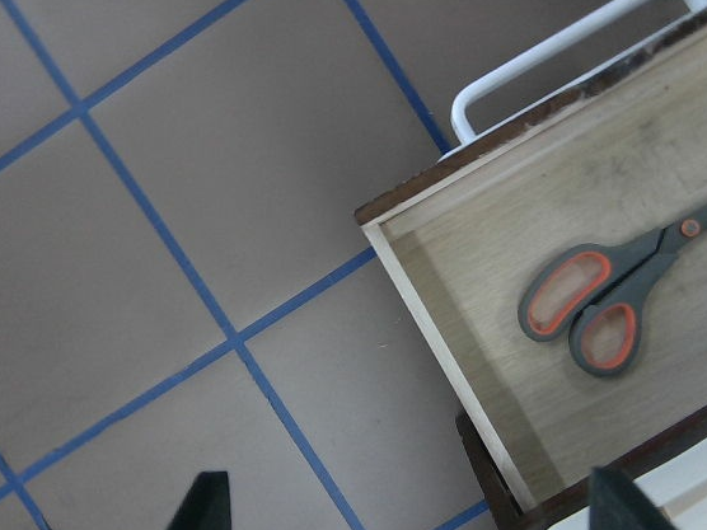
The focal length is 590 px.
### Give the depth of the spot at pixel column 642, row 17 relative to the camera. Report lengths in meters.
Its depth is about 0.493 meters.

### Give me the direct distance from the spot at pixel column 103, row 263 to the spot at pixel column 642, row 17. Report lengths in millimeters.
roughly 512 millimeters

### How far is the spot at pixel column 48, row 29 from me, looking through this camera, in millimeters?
The spot at pixel column 48, row 29 sits about 521 millimeters away.

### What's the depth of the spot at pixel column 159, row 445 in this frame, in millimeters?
529 millimeters, roughly.

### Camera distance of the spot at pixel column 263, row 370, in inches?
That's 20.5 inches.

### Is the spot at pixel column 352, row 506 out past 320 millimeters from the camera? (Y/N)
Y

